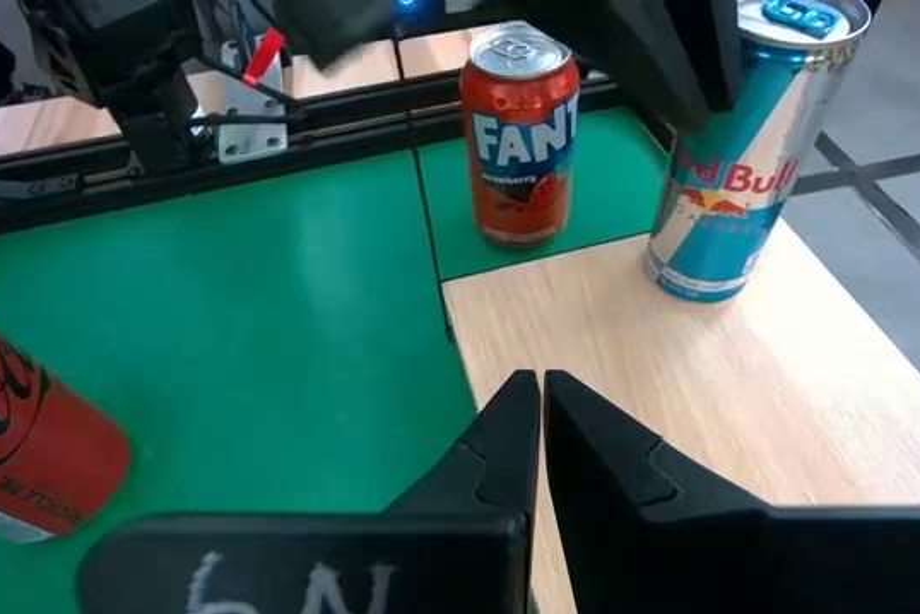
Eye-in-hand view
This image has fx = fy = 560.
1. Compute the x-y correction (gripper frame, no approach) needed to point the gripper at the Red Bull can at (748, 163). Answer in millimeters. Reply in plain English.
Aligning the claw with the Red Bull can at (748, 163) in the gripper's own frame takes 85 mm to the right and 33 mm up.
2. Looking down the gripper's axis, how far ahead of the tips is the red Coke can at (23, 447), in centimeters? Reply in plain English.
Measured along the approach axis, the fingertips are short of the red Coke can at (23, 447) by 9.0 cm.
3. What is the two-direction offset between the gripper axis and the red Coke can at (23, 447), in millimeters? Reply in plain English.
The alignment correction needed for the red Coke can at (23, 447) in the gripper frame is 200 mm to the left and 74 mm down.
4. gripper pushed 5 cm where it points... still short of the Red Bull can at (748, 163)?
Yep.
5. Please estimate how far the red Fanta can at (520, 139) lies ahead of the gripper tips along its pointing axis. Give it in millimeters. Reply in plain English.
The approach depth from the fingertips to the red Fanta can at (520, 139) is about 217 mm.
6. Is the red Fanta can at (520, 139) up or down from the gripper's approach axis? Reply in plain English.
For pointing at the red Fanta can at (520, 139), the required vertical shift in the end effector's frame is up.
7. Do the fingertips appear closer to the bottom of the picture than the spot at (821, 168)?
Yep.
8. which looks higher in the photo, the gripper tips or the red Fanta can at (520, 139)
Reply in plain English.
The red Fanta can at (520, 139) is higher in the photo.
